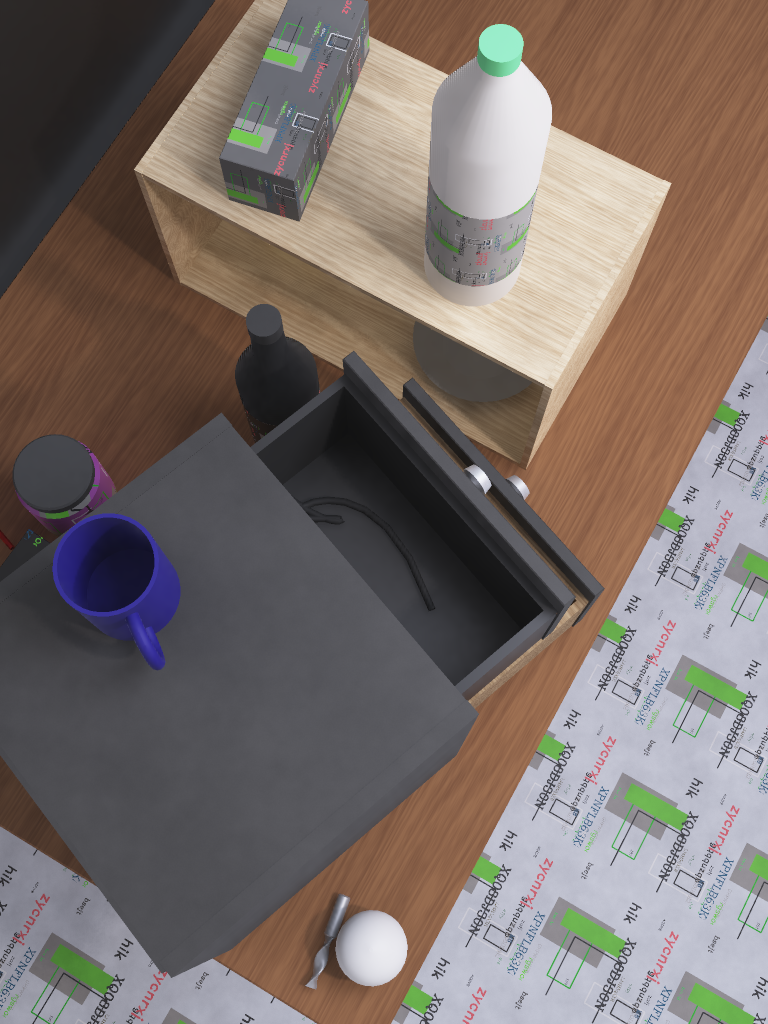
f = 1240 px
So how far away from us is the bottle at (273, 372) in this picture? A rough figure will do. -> 110 cm, roughly.
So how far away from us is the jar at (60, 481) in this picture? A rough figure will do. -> 121 cm, roughly.
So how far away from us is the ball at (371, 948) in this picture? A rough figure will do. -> 112 cm, roughly.
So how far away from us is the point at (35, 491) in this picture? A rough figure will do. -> 120 cm, roughly.
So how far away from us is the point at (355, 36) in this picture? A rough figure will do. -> 112 cm, roughly.
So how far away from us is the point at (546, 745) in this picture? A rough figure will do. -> 200 cm, roughly.
